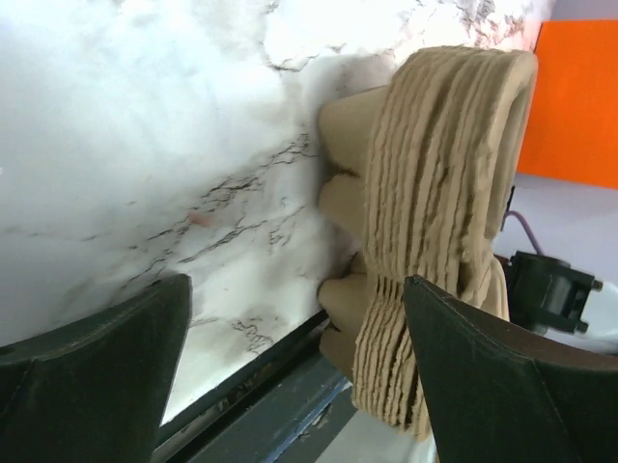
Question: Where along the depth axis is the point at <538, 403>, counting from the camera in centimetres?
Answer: about 6.1 cm

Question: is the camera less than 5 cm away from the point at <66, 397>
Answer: no

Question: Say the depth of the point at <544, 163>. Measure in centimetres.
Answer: about 56.3 cm

